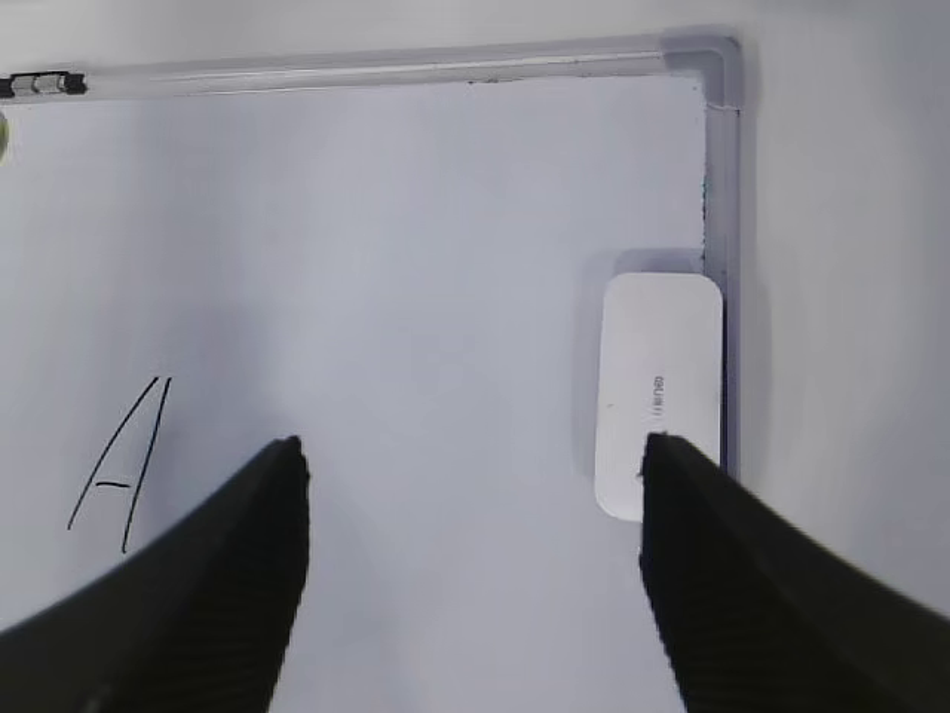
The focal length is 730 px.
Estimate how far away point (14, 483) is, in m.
0.496
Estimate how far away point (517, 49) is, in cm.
48.1
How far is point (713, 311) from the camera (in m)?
0.391
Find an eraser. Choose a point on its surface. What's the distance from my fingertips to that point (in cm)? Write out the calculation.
Where the fingertips would meet: pixel (471, 482), depth ≈ 12.1 cm
Eraser: pixel (656, 389), depth ≈ 38.9 cm
Ahead = object depth − fingertip depth = 38.9 − 12.1 = 26.8 cm
Right of the fingertips ≈ 9.6 cm
Down from the fingertips ≈ 0.7 cm
Straight-line distance = √(ahead² + right² + down²) = √(26.8² + 9.6² + 0.7²) = 28.5 cm
